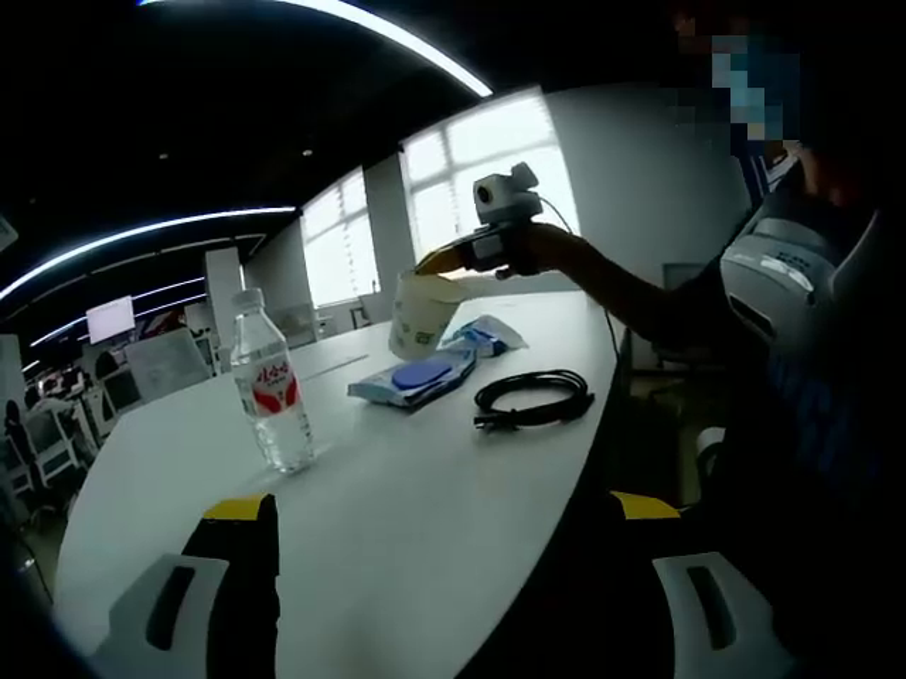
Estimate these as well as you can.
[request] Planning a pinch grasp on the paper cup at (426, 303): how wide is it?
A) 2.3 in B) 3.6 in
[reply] A)
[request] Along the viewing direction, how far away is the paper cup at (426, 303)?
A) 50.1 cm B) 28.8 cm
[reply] B)
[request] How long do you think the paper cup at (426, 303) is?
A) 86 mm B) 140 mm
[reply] A)
